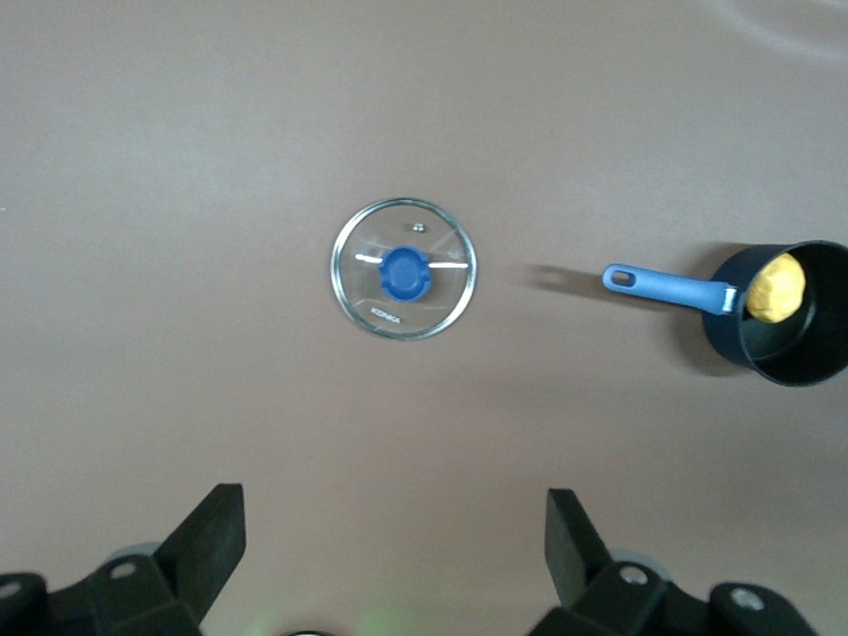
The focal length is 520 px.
**Question:** For a person standing where the camera is and facing the same way, which hand, right or left, is farther from the lumpy yellow potato?
[A] right
[B] left
**Answer:** B

**Question:** Panning which way, right or left, would bring the lumpy yellow potato through the centre of the view before it exits?
[A] left
[B] right
**Answer:** B

